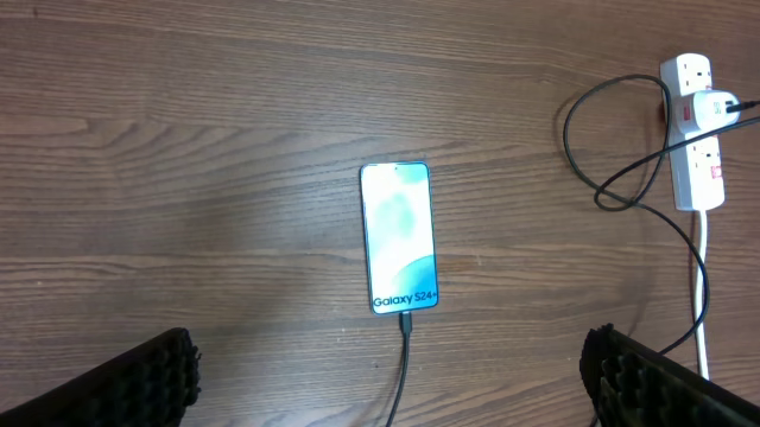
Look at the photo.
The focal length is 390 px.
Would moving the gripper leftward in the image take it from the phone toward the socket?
No.
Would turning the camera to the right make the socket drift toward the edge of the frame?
No.
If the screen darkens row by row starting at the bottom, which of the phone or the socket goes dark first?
The phone.
